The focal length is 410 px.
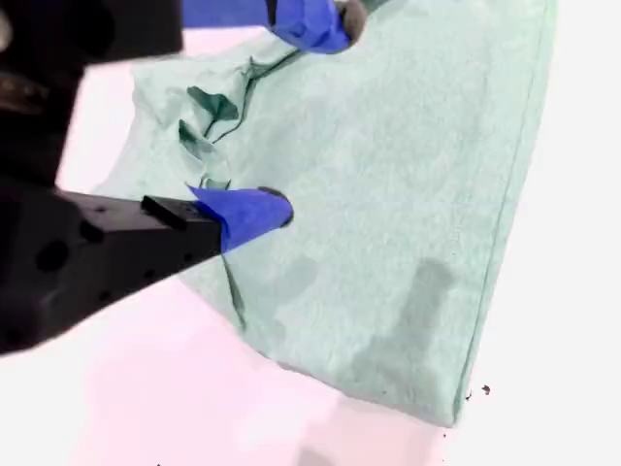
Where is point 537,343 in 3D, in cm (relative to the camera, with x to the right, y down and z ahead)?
(7.0, 4.5, 14.6)

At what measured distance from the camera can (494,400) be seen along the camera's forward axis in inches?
5.86

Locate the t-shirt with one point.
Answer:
[417,193]

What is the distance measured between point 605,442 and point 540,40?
15.5 centimetres

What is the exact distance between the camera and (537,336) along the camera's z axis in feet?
0.479

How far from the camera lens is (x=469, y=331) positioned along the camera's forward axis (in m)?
0.155

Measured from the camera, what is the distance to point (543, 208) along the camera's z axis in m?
0.154

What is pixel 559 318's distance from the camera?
0.472 ft

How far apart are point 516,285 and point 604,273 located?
27 mm

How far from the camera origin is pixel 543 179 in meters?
0.157

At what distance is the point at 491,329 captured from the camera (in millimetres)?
154

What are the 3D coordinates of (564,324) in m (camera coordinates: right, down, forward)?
(0.078, 0.037, 0.143)

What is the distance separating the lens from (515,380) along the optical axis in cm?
14.7

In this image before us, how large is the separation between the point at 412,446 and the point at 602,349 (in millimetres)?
77

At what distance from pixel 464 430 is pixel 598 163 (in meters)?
0.114
